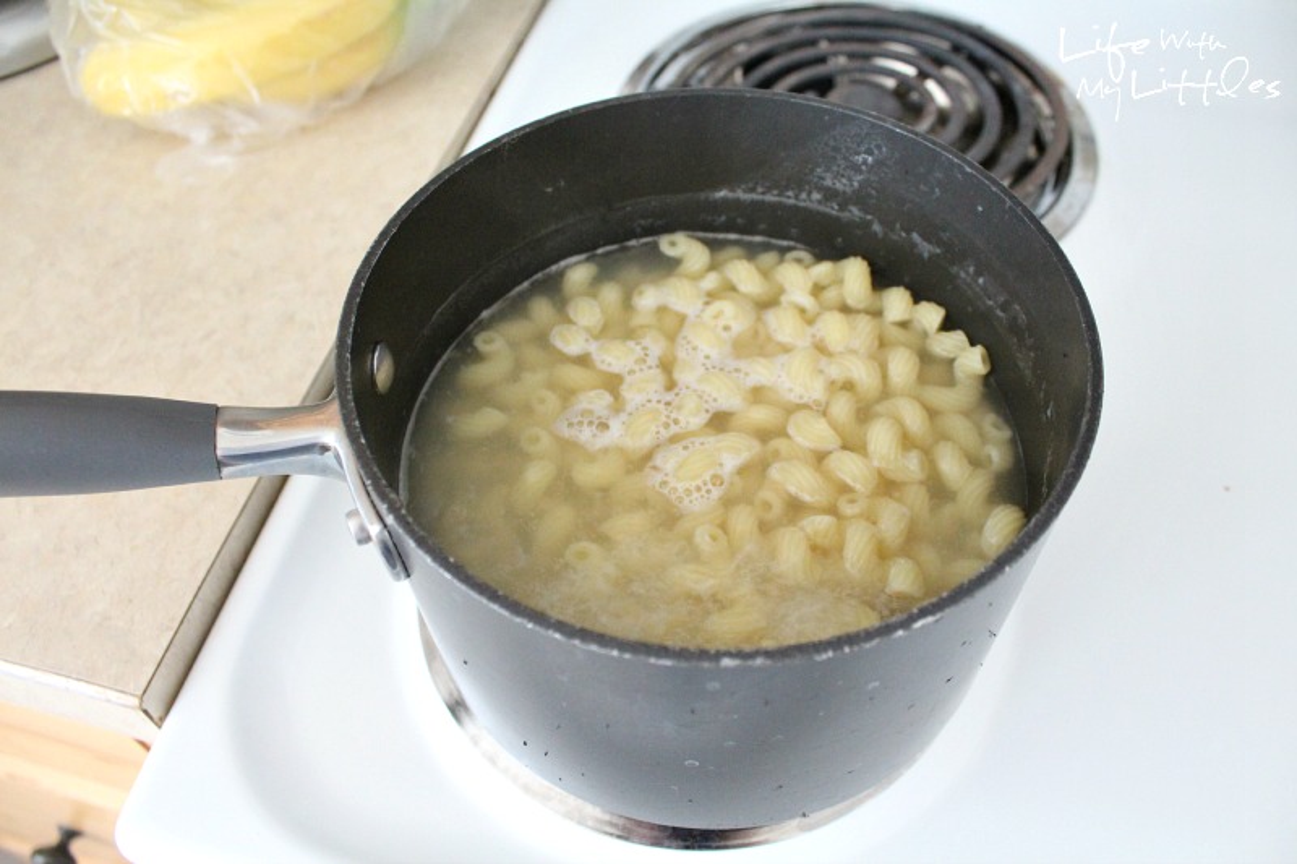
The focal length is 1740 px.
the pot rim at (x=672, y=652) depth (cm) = 44
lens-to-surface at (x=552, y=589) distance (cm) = 56
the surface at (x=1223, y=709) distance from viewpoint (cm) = 56
